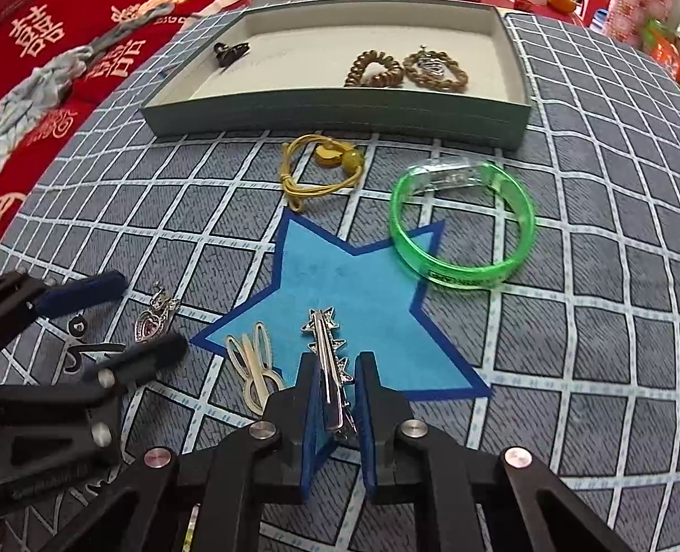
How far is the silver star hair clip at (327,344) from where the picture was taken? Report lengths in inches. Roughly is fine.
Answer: About 6 inches
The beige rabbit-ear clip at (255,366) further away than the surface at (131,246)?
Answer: No
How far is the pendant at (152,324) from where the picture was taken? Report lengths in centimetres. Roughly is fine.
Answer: About 16 centimetres
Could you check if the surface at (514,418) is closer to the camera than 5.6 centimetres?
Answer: No
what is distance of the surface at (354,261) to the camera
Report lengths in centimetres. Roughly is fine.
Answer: About 16 centimetres
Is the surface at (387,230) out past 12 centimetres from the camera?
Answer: Yes
